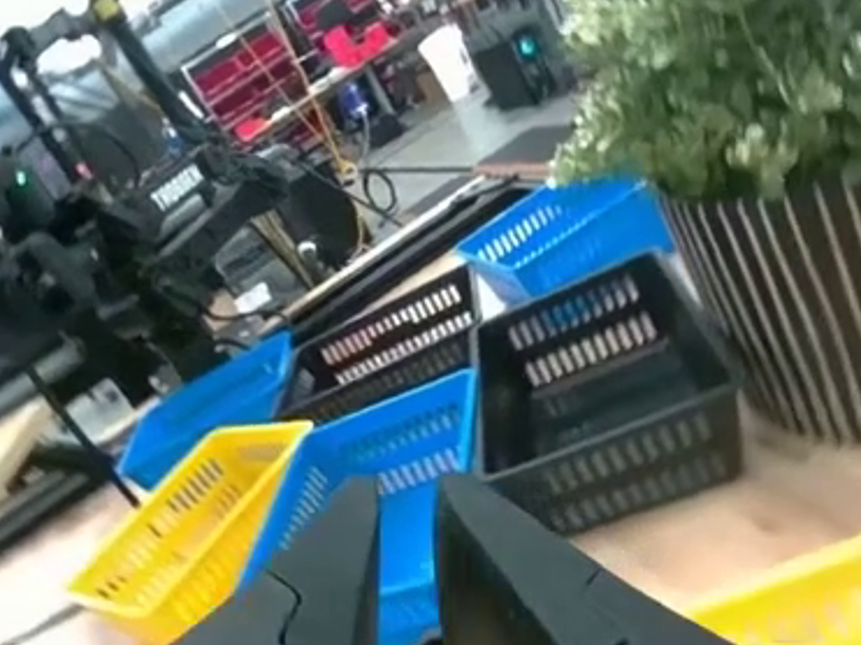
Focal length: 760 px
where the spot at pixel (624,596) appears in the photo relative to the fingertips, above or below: below
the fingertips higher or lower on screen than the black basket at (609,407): lower
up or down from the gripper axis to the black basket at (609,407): down
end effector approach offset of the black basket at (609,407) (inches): 11
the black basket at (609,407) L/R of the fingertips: right
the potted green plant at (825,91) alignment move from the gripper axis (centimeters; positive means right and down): [+13, -6]
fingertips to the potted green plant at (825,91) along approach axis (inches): 6
